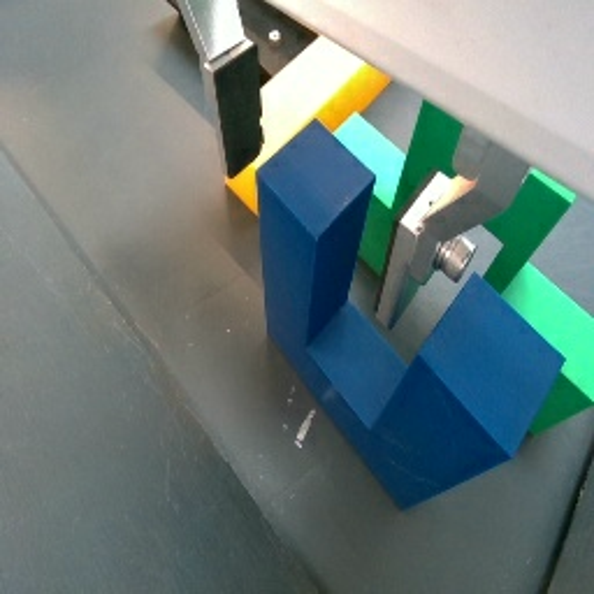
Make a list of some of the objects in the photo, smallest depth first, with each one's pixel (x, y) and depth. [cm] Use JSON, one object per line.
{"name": "blue U-shaped block", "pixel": [476, 386], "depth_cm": 9.8}
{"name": "green block", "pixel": [539, 205], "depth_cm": 13.0}
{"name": "green block", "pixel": [569, 328], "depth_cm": 16.5}
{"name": "green block", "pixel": [360, 138], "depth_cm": 20.9}
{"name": "yellow block", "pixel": [326, 82], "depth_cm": 23.9}

